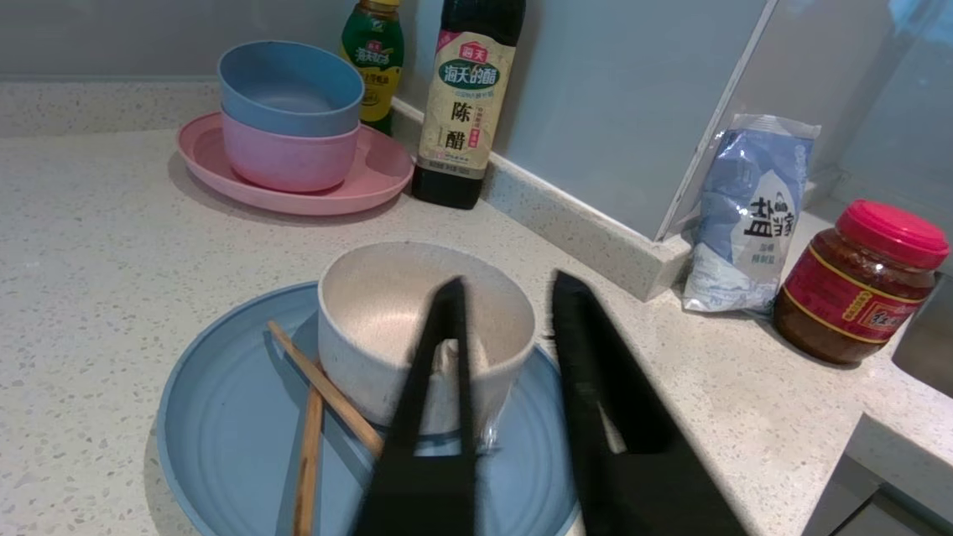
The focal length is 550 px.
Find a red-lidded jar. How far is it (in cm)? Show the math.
Location: (860, 281)
Edge pixels: (814, 357), (905, 212)
Size in pixels = √((905 − 814)² + (357 − 212)²) = 171 px
Physical size ≈ 12.5 cm
Distance = focal length × physical size ÷ size in pixels = 550 × 12.5 ÷ 171 = 40.2 cm
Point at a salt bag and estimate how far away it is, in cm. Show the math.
Location: (747, 219)
Edge pixels: (726, 312), (770, 114)
Size in pixels = √((770 − 726)² + (312 − 114)²) = 203 px
Physical size ≈ 16.1 cm
Distance = focal length × physical size ÷ size in pixels = 550 × 16.1 ÷ 203 = 43.6 cm
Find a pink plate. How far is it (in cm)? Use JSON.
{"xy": [365, 179], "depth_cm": 50.9}
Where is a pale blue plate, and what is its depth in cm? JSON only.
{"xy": [231, 454], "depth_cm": 24.3}
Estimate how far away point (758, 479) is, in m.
0.311
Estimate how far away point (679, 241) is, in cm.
45.8
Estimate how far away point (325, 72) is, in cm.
47.8
